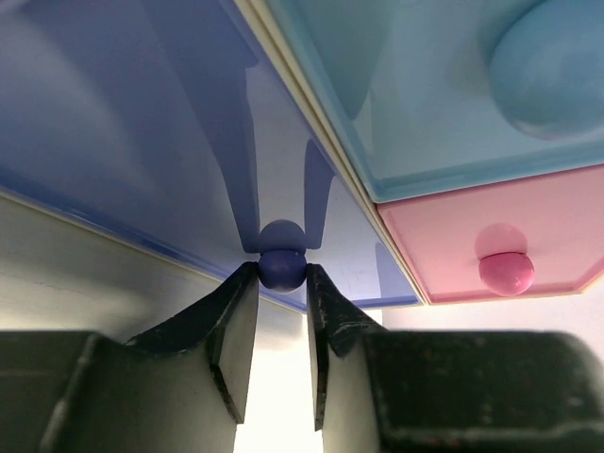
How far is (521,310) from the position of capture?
500 millimetres

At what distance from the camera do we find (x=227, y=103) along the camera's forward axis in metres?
0.074

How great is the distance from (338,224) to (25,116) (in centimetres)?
8.9

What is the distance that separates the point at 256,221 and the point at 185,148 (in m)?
0.041

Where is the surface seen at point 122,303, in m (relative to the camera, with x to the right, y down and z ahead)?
(-0.056, 0.024, 0.120)

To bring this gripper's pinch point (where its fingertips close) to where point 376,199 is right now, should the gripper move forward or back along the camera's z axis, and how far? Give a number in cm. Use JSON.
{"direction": "back", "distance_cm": 4.0}

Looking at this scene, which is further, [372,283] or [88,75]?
[372,283]

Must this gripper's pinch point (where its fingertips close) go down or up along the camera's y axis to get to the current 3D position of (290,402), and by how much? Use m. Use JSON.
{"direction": "down", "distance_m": 0.085}

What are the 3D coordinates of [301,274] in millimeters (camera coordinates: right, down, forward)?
(3, 17, 143)

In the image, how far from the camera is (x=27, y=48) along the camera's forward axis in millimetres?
62

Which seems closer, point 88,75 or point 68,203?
point 88,75

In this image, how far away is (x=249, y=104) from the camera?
74 mm

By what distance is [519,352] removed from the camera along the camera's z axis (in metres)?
0.033

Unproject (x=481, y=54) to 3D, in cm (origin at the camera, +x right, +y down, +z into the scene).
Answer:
(3.3, -3.1, 6.4)

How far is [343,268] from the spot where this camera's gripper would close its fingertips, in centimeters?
3.3

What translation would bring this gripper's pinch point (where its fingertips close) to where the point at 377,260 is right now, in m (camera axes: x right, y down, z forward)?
(0.041, -0.003, 0.012)

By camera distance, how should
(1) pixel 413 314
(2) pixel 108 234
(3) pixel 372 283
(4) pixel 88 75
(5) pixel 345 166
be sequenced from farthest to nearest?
(1) pixel 413 314 > (3) pixel 372 283 > (2) pixel 108 234 > (5) pixel 345 166 > (4) pixel 88 75

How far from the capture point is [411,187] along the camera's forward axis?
10.5 cm

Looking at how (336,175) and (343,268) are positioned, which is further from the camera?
(343,268)

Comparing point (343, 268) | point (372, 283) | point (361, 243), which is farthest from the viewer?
point (372, 283)

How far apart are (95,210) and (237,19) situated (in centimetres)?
7.7

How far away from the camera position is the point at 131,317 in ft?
0.402

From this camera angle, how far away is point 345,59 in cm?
6.5

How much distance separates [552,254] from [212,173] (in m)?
0.144

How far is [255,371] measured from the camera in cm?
18.9

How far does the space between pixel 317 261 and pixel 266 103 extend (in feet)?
0.307

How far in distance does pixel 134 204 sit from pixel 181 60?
0.056m
